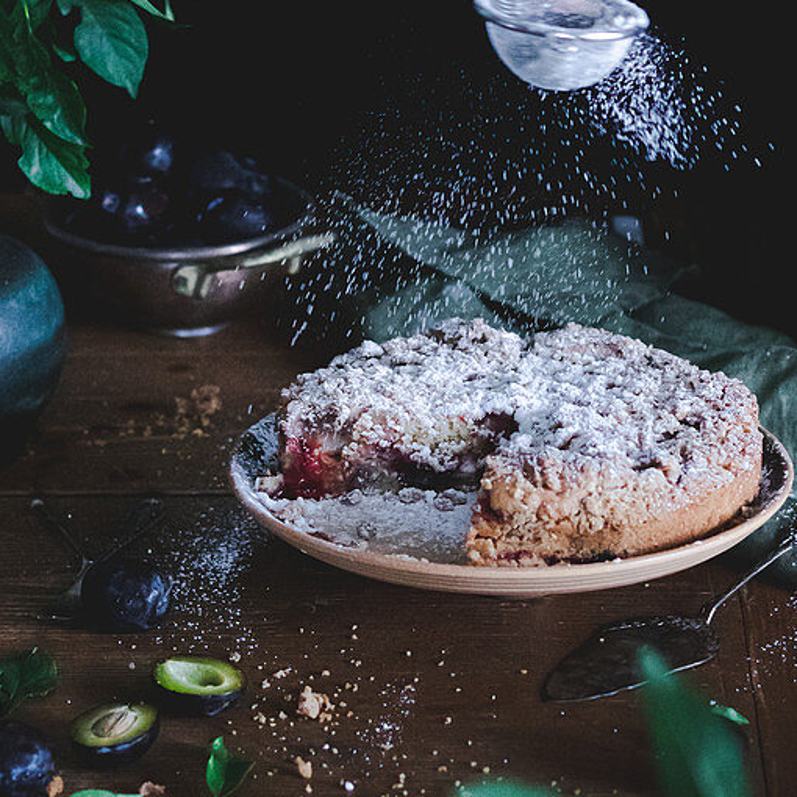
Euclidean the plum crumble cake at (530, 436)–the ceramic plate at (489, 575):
0.1 m
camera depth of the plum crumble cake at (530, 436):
1.1 m
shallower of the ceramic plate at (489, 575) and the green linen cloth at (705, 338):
the ceramic plate
